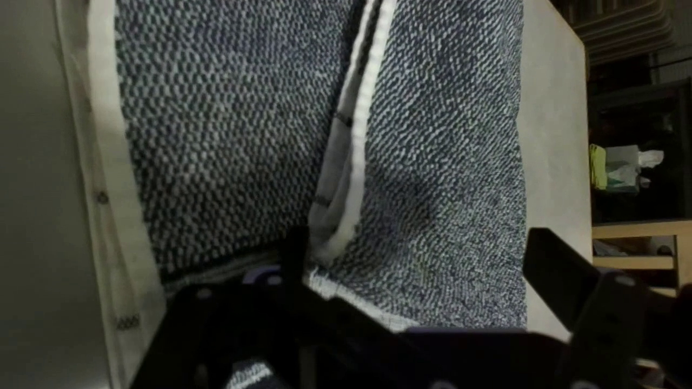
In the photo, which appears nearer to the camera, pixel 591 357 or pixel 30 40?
pixel 591 357

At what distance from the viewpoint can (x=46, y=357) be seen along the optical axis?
11.3 cm

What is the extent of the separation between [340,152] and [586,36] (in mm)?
3323

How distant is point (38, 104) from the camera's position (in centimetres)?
11.5

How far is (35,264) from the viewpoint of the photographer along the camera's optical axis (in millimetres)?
112

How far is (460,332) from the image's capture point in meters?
0.096

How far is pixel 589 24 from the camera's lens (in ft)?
8.748

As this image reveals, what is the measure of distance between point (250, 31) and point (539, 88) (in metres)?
0.365

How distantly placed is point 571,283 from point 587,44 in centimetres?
346.5

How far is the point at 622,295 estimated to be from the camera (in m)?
0.106

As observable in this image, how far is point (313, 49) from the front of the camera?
6.96 inches

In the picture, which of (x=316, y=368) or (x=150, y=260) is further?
(x=150, y=260)

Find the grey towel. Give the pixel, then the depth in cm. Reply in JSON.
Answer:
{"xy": [232, 108], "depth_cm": 14.6}

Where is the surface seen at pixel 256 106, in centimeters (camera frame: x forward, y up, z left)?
(15.3, 3.5, 3.4)

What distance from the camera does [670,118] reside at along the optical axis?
130.67 inches

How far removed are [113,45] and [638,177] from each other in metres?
2.558

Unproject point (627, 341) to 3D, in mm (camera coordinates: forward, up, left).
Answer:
(84, -31, -60)

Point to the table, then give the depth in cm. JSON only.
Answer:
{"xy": [556, 135], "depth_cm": 45.4}

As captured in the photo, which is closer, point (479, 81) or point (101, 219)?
point (101, 219)
